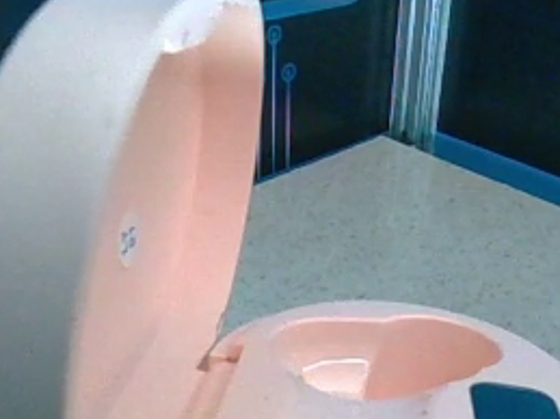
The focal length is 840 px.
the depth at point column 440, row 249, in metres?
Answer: around 0.670 m
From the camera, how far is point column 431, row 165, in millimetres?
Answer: around 815 mm
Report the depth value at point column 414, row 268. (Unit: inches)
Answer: around 25.3 in
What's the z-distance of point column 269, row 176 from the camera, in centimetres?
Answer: around 80.7 cm
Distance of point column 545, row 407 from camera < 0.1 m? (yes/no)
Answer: yes
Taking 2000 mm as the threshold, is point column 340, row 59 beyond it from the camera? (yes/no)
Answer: no
